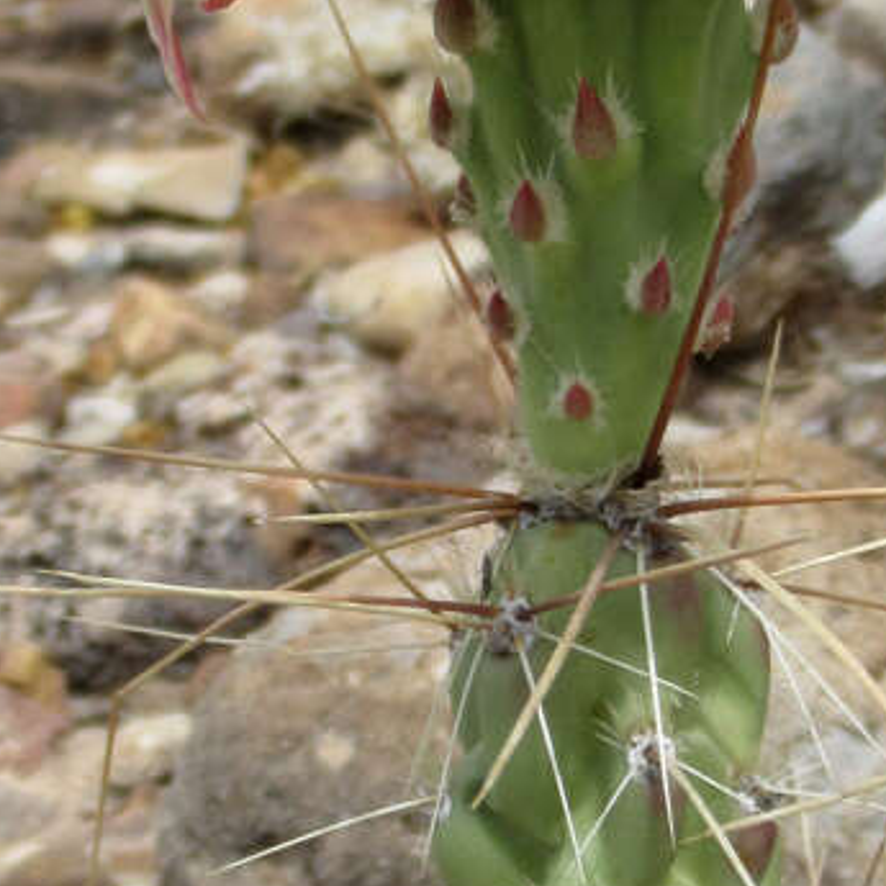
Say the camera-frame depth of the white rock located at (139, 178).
13.2 in
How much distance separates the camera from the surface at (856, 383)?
10.6 in
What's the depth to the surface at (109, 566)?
10.4 in
